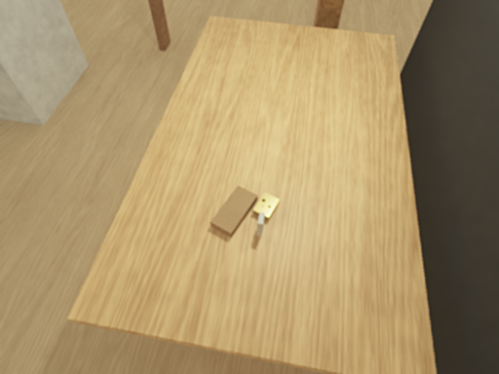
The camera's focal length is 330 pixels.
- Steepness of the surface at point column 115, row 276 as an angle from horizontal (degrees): 0 degrees
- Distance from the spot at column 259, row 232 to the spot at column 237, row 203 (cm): 10.6 centimeters
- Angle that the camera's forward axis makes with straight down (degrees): 35 degrees
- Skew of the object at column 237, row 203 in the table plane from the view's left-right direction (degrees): 59 degrees
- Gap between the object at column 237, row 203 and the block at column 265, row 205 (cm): 1.0 centimeters
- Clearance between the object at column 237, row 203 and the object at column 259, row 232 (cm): 4.2 centimeters
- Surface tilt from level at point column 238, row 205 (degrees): 0 degrees
